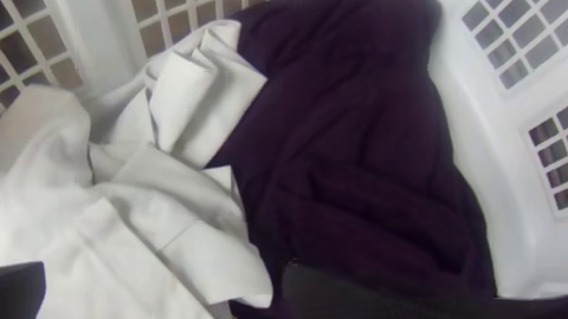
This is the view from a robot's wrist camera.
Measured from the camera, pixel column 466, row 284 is 274 millimeters away.
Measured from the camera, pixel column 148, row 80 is 259 millimeters away.
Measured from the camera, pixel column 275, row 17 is 279 millimeters away.
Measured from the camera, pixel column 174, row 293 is 201 millimeters away.
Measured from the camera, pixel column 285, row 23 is 280 millimeters away.
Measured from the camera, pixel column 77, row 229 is 197 millimeters away.
